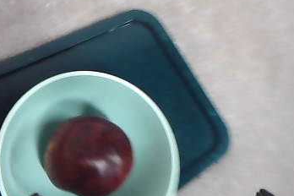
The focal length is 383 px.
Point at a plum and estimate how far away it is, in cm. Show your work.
Location: (90, 157)
Edge pixels: (50, 139), (129, 172)
Size in pixels = √((129 - 50)² + (172 - 139)²) = 86 px
Real size ≈ 6.1 cm
Depth = focal length · real size / size in pixels = 383 · 6.1 / 86 = 27.2 cm
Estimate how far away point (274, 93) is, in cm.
41.2
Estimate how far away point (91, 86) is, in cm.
28.9
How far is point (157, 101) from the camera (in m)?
0.35
